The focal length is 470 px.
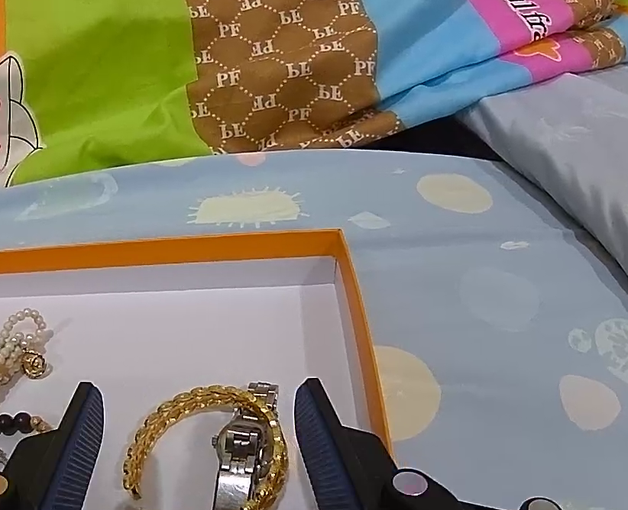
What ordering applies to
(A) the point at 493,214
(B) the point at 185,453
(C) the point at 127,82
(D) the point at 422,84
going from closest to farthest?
(B) the point at 185,453 → (A) the point at 493,214 → (C) the point at 127,82 → (D) the point at 422,84

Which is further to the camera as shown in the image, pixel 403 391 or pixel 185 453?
pixel 403 391

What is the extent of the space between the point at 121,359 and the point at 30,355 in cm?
4.1

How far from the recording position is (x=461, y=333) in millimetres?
206

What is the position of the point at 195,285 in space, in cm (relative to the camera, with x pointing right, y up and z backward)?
(-5.6, -1.5, -22.1)

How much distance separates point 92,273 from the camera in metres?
0.211

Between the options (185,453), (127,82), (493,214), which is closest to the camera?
(185,453)

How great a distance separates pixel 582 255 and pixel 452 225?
86 mm

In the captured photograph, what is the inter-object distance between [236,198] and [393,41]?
0.595 feet

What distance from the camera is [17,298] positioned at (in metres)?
0.211

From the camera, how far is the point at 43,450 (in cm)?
7.8

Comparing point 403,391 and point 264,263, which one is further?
point 264,263

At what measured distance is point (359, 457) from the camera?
88 mm

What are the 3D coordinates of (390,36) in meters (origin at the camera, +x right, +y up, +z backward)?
(0.066, 0.168, -0.339)

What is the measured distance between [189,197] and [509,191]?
21.8cm

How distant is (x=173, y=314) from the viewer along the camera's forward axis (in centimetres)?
20.8

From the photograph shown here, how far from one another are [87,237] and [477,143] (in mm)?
298

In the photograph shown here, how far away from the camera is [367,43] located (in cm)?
33.0

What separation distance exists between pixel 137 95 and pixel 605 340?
1.136 ft

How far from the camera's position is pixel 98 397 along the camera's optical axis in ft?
0.352

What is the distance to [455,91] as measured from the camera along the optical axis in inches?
13.68

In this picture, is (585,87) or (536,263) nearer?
(536,263)

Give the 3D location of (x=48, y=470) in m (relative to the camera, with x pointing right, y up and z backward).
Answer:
(-0.048, -0.041, -0.072)
